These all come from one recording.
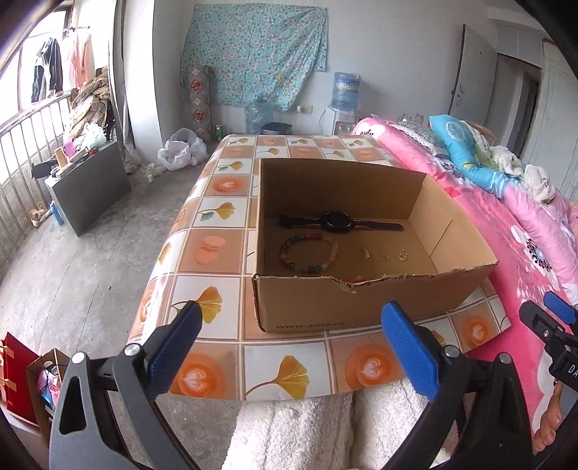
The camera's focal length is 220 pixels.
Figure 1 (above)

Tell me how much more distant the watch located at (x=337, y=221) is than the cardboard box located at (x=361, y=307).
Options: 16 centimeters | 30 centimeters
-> 16 centimeters
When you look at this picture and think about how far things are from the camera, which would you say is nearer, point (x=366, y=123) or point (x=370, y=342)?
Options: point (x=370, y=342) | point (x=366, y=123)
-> point (x=370, y=342)
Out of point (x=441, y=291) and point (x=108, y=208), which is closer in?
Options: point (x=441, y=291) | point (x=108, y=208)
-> point (x=441, y=291)
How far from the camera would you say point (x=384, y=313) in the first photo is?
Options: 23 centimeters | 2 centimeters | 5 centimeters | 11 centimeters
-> 11 centimeters
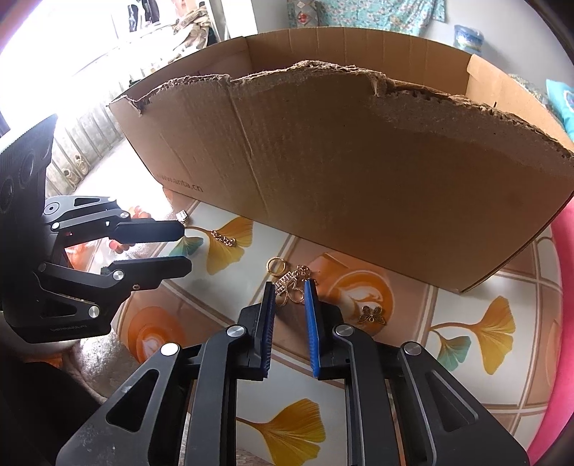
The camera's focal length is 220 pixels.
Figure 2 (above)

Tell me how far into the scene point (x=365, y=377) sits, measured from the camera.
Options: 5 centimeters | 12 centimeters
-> 5 centimeters
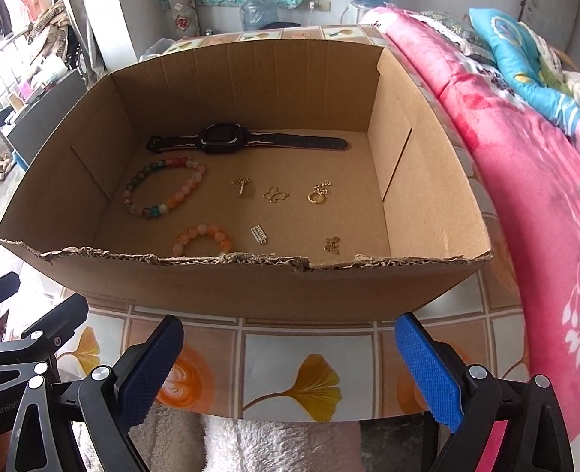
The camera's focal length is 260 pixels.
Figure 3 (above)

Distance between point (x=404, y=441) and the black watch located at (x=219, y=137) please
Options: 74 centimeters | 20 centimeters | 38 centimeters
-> 74 centimeters
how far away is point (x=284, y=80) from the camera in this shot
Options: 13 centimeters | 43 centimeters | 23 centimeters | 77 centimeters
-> 23 centimeters
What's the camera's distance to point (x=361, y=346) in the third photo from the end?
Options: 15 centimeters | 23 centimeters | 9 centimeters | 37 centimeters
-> 23 centimeters
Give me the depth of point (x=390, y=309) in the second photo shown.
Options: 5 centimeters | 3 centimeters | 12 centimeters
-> 12 centimeters
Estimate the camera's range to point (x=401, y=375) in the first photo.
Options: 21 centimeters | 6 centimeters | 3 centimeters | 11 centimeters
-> 21 centimeters
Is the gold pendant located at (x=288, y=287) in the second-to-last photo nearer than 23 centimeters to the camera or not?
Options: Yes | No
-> Yes
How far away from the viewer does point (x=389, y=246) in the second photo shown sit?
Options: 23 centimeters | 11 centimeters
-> 11 centimeters
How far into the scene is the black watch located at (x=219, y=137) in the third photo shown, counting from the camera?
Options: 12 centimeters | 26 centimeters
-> 26 centimeters
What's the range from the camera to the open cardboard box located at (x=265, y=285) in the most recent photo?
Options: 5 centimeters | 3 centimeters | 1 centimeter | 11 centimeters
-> 11 centimeters
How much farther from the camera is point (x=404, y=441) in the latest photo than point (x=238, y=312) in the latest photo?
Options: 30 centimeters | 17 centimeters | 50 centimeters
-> 30 centimeters
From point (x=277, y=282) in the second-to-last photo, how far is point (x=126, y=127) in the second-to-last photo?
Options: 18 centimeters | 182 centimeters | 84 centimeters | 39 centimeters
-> 18 centimeters
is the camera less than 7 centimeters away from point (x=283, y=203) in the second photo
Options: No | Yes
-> No
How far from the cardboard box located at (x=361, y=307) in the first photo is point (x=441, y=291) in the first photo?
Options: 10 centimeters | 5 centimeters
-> 10 centimeters
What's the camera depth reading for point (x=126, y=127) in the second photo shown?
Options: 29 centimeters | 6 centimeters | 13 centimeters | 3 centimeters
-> 13 centimeters
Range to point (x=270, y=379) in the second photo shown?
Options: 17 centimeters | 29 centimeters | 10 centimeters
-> 10 centimeters
